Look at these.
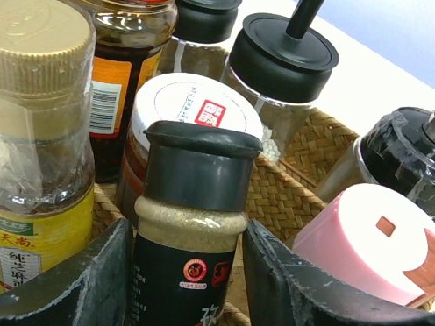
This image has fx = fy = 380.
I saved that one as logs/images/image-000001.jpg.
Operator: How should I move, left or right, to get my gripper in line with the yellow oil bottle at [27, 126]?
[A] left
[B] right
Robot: A
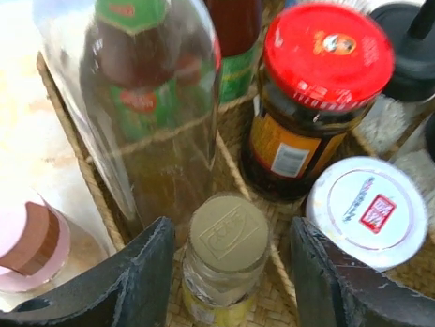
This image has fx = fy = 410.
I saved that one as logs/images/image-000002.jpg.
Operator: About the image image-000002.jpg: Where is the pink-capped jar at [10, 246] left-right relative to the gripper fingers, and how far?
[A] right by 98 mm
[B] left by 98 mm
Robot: B
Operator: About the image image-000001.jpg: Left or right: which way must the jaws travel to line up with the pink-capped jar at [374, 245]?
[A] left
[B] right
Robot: B
